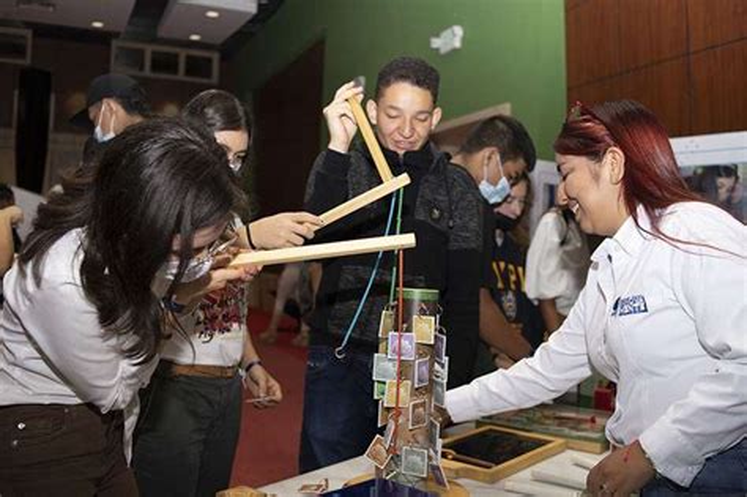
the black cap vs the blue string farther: black cap
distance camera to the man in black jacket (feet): 7.8
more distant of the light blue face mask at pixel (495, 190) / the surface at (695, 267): light blue face mask at pixel (495, 190)
